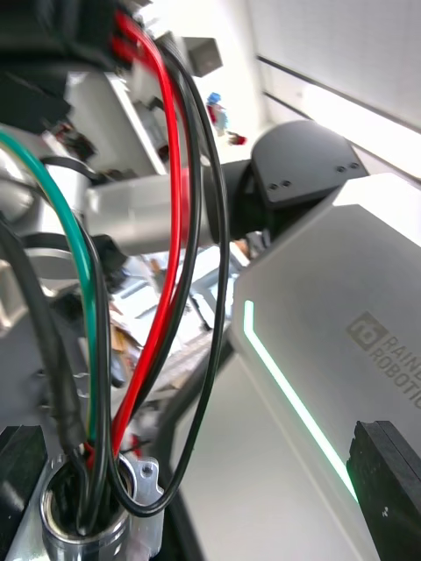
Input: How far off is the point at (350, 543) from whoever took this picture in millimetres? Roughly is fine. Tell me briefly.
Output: Approximately 155 mm.
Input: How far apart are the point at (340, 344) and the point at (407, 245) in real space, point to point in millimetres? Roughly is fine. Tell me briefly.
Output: My estimate is 66 mm.
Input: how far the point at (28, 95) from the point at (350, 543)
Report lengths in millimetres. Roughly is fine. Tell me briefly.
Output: I get 247 mm.
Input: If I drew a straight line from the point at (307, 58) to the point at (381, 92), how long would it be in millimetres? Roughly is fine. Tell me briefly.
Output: Estimated: 799 mm.
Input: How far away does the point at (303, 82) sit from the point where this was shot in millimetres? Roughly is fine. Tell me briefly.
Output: 3036 mm.
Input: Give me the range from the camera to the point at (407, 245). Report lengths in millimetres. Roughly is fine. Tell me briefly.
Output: 189 mm from the camera.
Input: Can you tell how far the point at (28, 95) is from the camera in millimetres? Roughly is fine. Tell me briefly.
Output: Its depth is about 148 mm.
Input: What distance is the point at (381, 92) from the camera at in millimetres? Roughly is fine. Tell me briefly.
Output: About 2428 mm.
